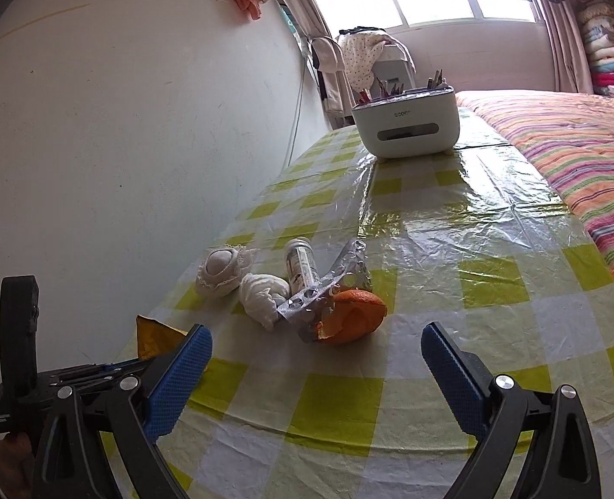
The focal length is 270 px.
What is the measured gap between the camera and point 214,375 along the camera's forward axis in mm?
208

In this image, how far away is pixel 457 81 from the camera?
181.4 cm

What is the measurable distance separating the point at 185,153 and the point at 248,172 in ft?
0.881

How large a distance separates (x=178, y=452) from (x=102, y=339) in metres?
0.438

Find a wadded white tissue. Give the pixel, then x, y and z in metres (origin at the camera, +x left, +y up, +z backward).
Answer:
[263,298], at (0.036, -0.040, -0.213)

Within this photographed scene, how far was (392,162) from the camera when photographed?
18.68 inches

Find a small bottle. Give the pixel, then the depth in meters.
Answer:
(299, 261), 0.255 meters

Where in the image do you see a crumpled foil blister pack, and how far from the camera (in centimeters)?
(327, 287), 20.5 centimeters

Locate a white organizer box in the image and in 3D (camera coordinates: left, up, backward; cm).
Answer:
(407,126), at (-17.3, 21.6, -40.4)

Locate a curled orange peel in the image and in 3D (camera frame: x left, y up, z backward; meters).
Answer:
[351, 315], at (-0.031, -0.046, -0.179)

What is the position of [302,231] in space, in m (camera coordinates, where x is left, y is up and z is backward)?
(0.006, 0.026, -0.372)

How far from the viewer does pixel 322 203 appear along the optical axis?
42.7 cm

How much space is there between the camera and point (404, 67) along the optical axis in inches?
61.19

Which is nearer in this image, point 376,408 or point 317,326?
point 376,408

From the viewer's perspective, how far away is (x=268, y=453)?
0.442 feet

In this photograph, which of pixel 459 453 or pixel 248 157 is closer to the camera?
pixel 459 453

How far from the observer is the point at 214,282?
0.289m

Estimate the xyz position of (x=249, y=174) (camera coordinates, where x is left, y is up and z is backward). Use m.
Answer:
(0.204, 0.266, -0.902)

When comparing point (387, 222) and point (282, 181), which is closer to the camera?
point (387, 222)

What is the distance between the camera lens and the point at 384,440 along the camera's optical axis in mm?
120

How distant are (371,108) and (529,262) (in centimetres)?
36.7

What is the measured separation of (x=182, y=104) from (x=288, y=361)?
77.3 cm
